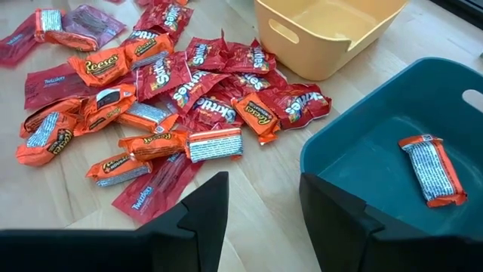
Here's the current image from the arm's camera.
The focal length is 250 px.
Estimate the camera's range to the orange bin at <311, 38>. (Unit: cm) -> Somewhere near 26.1 cm.
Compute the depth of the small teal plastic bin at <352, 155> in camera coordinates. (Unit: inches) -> It's about 10.6 in away.
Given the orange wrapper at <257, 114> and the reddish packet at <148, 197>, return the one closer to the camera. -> Looks like the reddish packet.
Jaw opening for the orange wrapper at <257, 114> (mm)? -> About 29 mm, judging by the image.
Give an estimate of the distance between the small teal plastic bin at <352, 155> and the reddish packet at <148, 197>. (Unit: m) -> roughly 0.219 m
